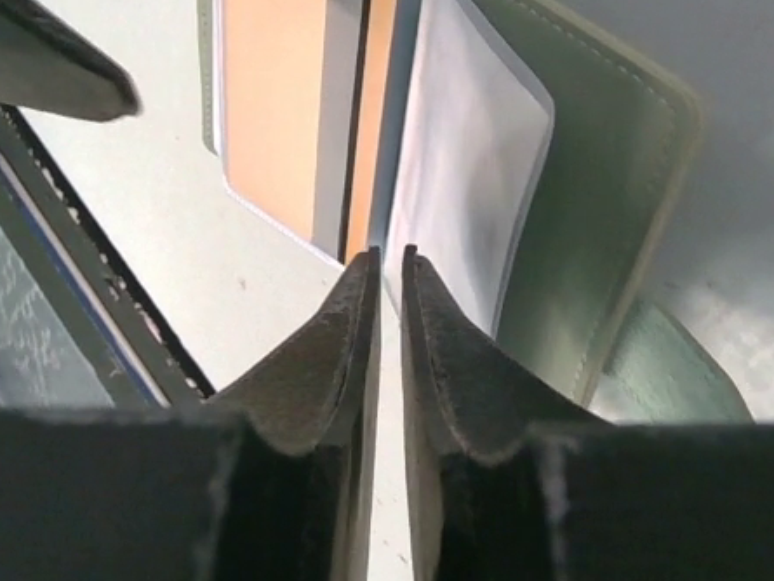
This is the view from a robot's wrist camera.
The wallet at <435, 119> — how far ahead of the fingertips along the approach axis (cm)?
The wallet at <435, 119>: 3.6 cm.
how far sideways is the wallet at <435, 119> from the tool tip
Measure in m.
Should be 0.010 m to the right.
